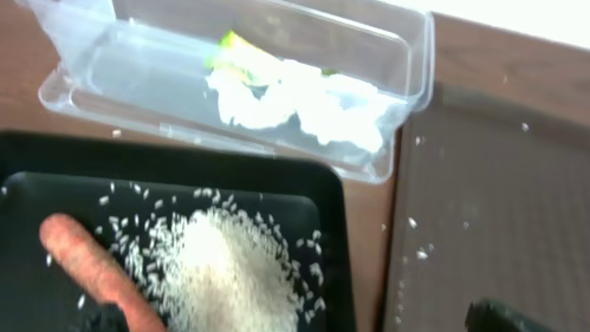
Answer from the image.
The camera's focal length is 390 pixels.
Checking: how far is point (380, 184) from point (278, 140)? In inches, please. 4.0
how far is point (428, 229) from point (484, 207) in real life
In inches, please. 2.7
Can you tell how far point (62, 116) is from the camera? In inches, please. 13.5
Say which is nearer to the lens: point (380, 184) or point (51, 6). point (51, 6)
